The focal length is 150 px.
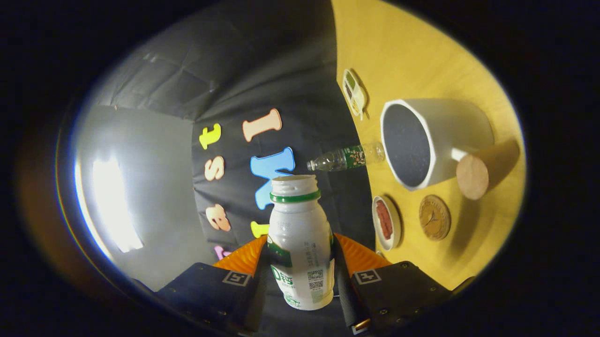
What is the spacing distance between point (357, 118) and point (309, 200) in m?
0.527

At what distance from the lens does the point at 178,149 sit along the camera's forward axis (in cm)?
109.3

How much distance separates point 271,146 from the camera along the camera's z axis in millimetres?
885

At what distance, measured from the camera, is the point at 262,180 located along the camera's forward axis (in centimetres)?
88.5

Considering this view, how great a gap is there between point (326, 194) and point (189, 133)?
4.915 ft

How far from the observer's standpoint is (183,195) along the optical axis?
1075 mm

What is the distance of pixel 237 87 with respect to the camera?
34.80 inches

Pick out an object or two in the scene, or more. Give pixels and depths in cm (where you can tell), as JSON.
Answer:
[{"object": "table", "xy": [412, 47]}, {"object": "uncapped white bottle", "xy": [300, 243], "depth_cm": 9.6}, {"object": "cup", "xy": [422, 140]}]

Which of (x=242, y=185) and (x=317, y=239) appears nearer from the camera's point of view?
(x=317, y=239)

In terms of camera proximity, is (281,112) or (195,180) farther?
(195,180)

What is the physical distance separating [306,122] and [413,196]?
73.4 cm

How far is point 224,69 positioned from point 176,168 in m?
1.058

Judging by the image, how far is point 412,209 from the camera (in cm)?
24.6

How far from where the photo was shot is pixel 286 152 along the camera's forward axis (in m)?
0.853

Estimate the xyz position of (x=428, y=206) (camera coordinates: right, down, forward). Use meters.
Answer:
(0.208, 0.062, 0.191)

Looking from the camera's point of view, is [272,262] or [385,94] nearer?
[272,262]

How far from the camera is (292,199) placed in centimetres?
10.0

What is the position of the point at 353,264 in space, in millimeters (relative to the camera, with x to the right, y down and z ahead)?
(32, 67, 80)
